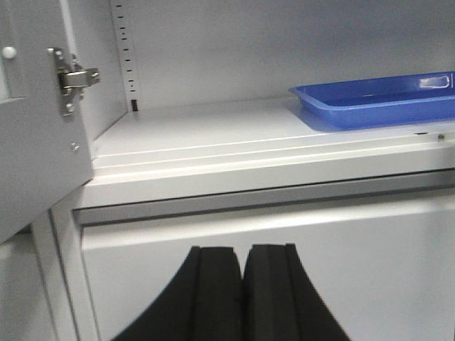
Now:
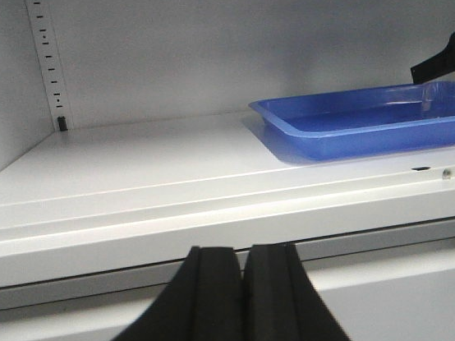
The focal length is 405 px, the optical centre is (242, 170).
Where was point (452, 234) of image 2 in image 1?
[442, 183]
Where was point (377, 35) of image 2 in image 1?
[405, 30]
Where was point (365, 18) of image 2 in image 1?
[395, 15]
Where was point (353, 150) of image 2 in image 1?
[370, 121]
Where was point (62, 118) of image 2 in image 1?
[135, 101]
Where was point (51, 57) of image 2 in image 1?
[127, 50]
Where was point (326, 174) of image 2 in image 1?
[346, 137]
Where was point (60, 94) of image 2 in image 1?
[133, 80]
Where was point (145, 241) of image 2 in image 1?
[213, 176]
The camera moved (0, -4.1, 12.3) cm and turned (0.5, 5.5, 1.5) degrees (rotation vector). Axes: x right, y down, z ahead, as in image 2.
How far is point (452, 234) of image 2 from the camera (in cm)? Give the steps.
In image 1: (442, 183)
Lens distortion: small
Without the rotation = (442, 183) rotated by (-0.5, -5.5, -1.5) degrees = (396, 181)
Parallax in x = 396 - 452 = -56 px
Pixels from centre = 396 - 242 = 154 px
Depth = (focal length * move right - pixels from centre * move ahead) / parallax = (405 * 0 - 154 * 12.3) / (-56) = (0 - 1894.2) / (-56) = -1894.2 / (-56) = 33.8 cm
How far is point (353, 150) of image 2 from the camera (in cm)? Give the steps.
In image 1: (370, 121)
Lens distortion: small
Without the rotation = (370, 121) rotated by (-0.5, -5.5, -1.5) degrees = (327, 123)
Parallax in y = 123 - 150 = -27 px
Pixels from centre = 123 - 170 = -47 px
Depth = (focal length * move down - pixels from centre * move ahead) / parallax = (405 * (-4.1) - (-47) * 12.3) / (-27) = (-1660.5 - (-578.1)) / (-27) = -1082.4 / (-27) = 40.1 cm
